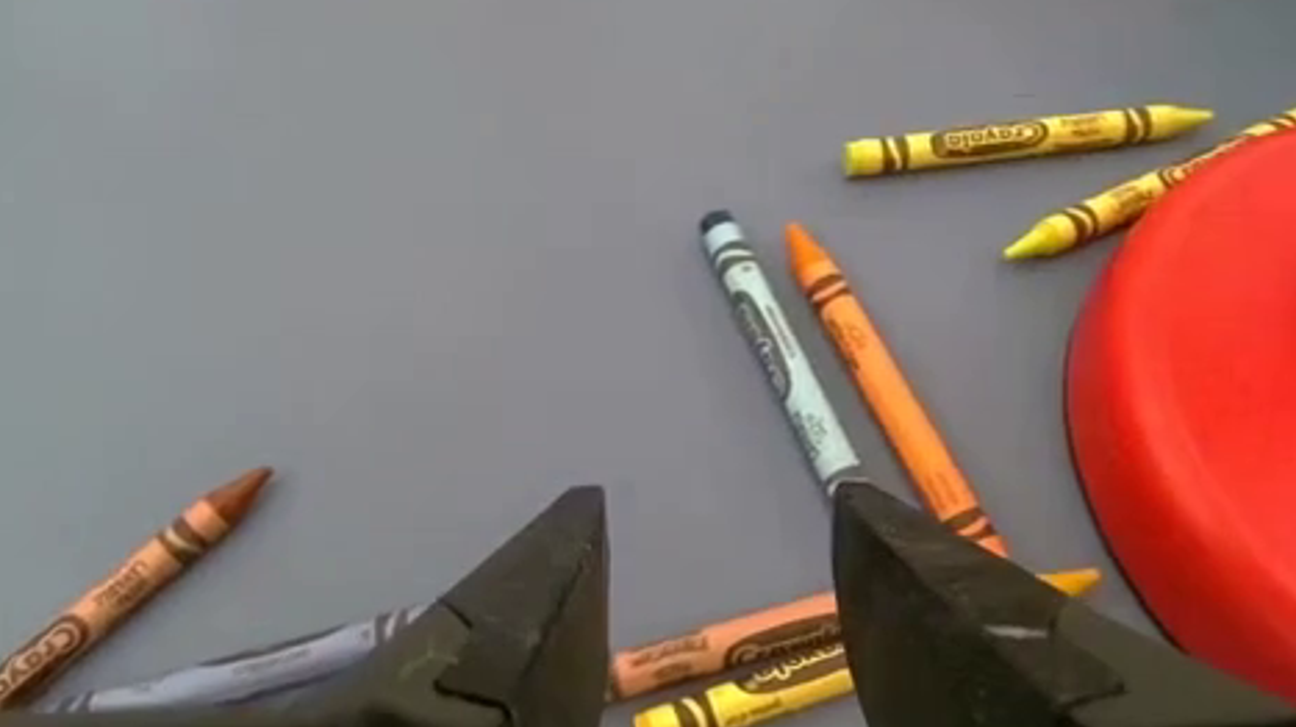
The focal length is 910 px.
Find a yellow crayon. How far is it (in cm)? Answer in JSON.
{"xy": [1108, 129], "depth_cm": 22.0}
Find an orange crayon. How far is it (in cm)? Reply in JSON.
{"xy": [95, 614], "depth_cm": 17.6}
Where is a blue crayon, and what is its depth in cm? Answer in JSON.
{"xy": [761, 323], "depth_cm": 19.9}
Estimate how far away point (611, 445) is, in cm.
19.3
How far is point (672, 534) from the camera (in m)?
0.183
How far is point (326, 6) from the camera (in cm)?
27.4
